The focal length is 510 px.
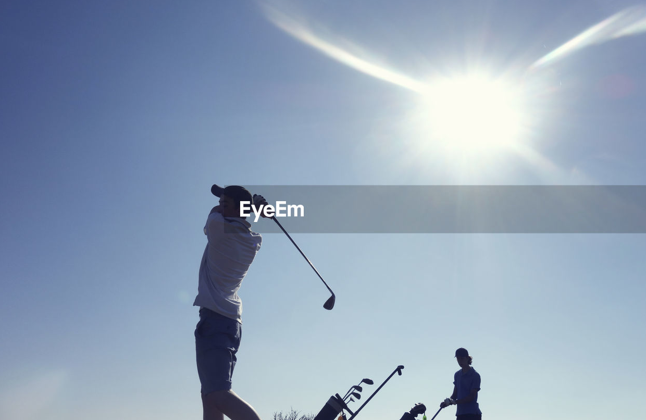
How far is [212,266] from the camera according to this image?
3.52 meters

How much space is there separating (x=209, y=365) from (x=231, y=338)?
25 centimetres

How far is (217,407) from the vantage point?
3.05 meters

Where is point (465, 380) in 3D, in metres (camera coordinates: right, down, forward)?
(2.09, 2.50, 7.45)

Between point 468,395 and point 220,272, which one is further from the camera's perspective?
point 468,395

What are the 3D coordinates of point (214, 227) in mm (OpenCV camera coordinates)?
(-745, 120, 3500)

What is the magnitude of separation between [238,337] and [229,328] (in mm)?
160

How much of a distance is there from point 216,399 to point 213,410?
10 cm

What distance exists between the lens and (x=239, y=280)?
12.1ft

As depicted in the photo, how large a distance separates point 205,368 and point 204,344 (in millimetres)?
149

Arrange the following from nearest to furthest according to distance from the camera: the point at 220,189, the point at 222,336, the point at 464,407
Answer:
the point at 222,336
the point at 220,189
the point at 464,407

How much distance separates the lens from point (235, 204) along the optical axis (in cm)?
366

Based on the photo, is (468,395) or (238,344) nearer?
(238,344)

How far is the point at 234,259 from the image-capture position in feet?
11.7

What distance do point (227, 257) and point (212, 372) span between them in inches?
30.7

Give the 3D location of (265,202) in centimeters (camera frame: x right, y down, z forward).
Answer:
(-42, -6, 378)

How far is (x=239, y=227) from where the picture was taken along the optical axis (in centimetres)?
358

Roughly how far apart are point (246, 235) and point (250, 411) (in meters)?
1.19

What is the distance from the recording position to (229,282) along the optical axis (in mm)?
3547

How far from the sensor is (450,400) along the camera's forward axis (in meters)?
7.42

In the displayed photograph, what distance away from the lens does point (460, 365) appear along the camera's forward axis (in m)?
7.64

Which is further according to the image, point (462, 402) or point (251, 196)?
point (462, 402)

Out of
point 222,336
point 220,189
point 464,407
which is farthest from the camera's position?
point 464,407
